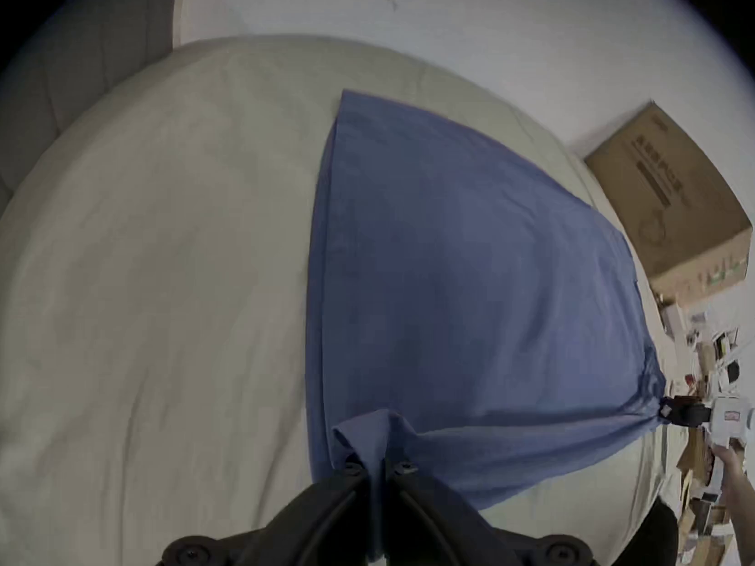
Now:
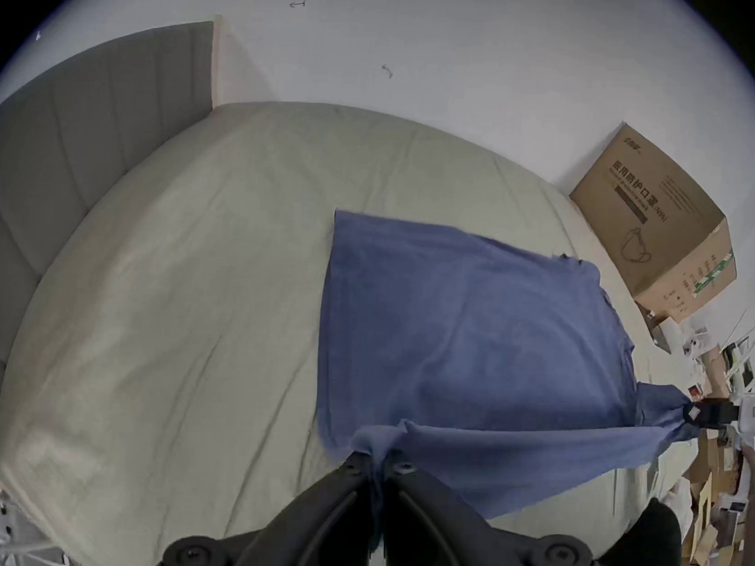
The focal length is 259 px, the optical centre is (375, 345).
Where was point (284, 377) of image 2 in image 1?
[262, 474]
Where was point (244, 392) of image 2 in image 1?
[198, 504]
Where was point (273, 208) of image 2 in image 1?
[228, 141]
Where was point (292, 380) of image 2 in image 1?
[277, 478]
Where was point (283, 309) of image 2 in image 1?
[242, 328]
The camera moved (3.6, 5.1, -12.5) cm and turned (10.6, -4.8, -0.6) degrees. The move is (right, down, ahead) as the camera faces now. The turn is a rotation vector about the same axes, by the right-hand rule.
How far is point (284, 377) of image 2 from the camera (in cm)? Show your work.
Match in image 1: (262, 474)
Lens distortion: too large to triangulate
Depth by eye ≈ 22.2 cm
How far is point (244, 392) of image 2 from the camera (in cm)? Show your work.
Match in image 1: (198, 504)
Lens distortion: too large to triangulate
Depth by eye ≈ 20.7 cm
